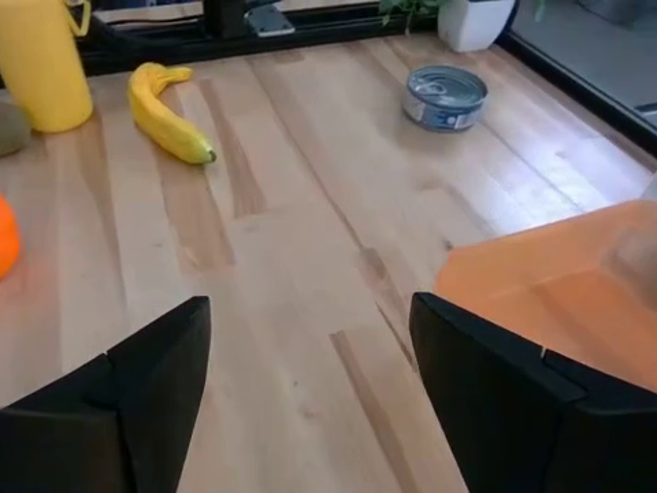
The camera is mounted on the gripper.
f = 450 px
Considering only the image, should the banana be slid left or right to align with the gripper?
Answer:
Right.
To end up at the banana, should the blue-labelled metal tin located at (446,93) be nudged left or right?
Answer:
Left.
